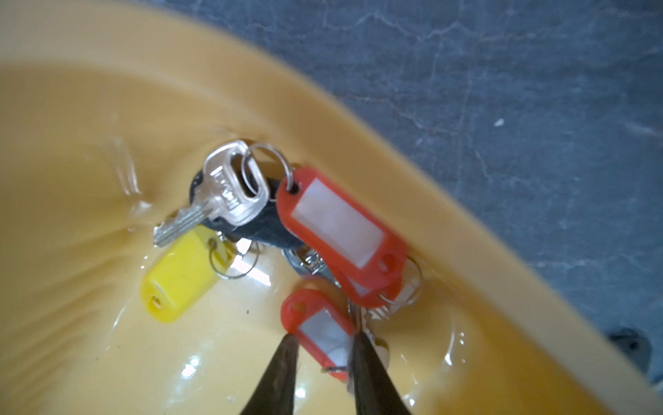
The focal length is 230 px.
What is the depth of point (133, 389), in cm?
10.8
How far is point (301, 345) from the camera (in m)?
0.103
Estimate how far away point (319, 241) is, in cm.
7.6
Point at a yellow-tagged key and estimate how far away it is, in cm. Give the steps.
Position in the image: (180, 277)
Edge pixels: (165, 253), (205, 292)
Apparent size = √((205 - 165)² + (292 - 253)²) = 56 px
True size ≈ 2.1 cm
Depth = focal length · true size / apparent size = 230 · 2.1 / 56 = 8.6 cm
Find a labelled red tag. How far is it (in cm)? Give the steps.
Position in the image: (355, 244)
Edge pixels: (321, 257), (362, 207)
Apparent size = √((362 - 321)² + (257 - 207)²) = 65 px
True size ≈ 2.1 cm
Depth = focal length · true size / apparent size = 230 · 2.1 / 65 = 7.4 cm
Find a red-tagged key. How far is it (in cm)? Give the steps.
Position in the image: (311, 317)
Edge pixels: (289, 296), (348, 355)
Apparent size = √((348 - 289)² + (355 - 296)²) = 83 px
True size ≈ 3.2 cm
Depth = focal length · true size / apparent size = 230 · 3.2 / 83 = 8.9 cm
